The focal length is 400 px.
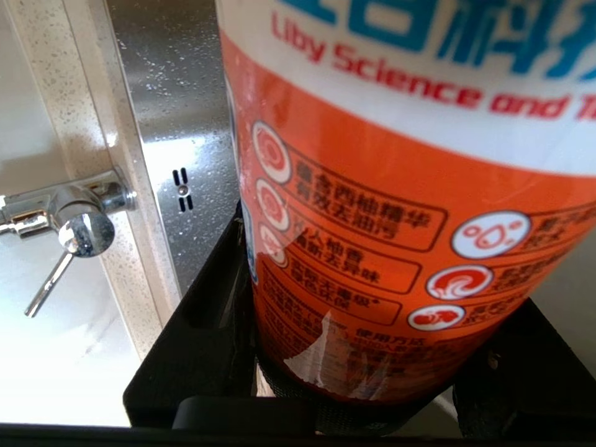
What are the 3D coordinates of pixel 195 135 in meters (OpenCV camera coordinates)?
(-0.104, -0.090, 0.415)

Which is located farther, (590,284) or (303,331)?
(590,284)

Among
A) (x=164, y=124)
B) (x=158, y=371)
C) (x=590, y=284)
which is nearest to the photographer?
(x=158, y=371)

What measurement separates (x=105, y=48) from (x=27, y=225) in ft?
0.597

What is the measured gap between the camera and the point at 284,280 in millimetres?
62

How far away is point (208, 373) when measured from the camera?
0.065 m

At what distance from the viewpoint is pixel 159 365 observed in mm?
66

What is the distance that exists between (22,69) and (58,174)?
4.23 inches

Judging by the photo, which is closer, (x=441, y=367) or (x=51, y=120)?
(x=441, y=367)

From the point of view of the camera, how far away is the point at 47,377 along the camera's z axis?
0.516 meters

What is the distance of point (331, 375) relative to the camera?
2.77 inches

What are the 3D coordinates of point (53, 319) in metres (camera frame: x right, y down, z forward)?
(-0.298, 0.117, 0.494)

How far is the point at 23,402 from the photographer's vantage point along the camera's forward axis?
1.668 ft

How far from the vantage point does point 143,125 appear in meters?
0.385

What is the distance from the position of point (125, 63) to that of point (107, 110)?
2.56 inches

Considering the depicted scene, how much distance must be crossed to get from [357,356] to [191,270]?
433 mm

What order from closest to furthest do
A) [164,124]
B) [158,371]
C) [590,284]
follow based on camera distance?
[158,371] → [590,284] → [164,124]

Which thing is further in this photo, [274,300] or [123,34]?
[123,34]

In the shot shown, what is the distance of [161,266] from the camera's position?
17.94 inches

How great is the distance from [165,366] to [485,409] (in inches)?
2.22

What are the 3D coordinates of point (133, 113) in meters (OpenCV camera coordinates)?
(-0.152, -0.101, 0.377)

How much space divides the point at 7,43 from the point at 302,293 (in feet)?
1.490

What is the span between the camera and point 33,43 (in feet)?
1.277
